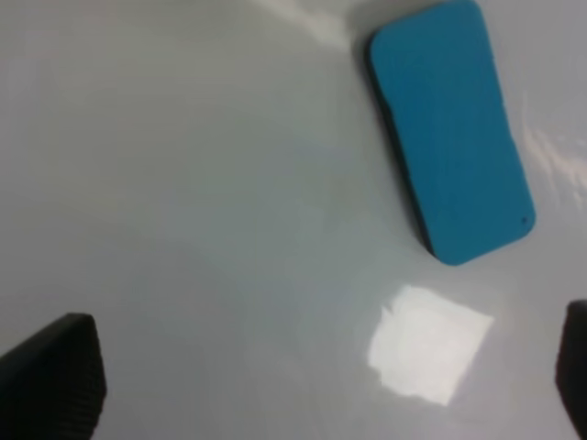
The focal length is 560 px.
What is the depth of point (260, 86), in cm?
23.1
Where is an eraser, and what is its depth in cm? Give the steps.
Pixel: (452, 128)
Opposite edges: (394, 151), (506, 114)
Span in pixels = sqrt((506 - 394)^2 + (151 - 114)^2) = 118 px
Actual span: about 5.1 cm
Distance from the camera = focal length * actual span / span in pixels = 560 * 5.1 / 118 = 24.2 cm
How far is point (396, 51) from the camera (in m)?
0.231
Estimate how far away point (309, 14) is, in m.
0.224
